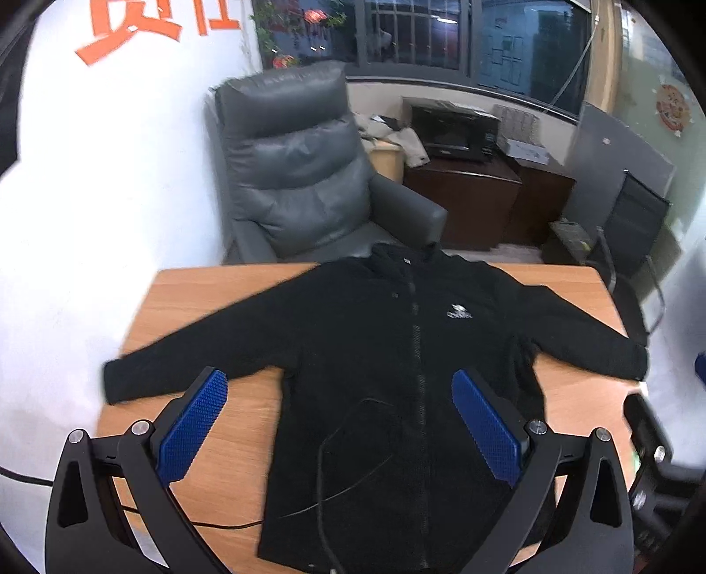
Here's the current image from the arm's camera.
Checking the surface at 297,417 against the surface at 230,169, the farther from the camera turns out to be the surface at 230,169.
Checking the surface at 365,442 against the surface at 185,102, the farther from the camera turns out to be the surface at 185,102.
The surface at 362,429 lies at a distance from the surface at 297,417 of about 11 cm.
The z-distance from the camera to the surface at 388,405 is 42 cm.
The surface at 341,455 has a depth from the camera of 37 cm.
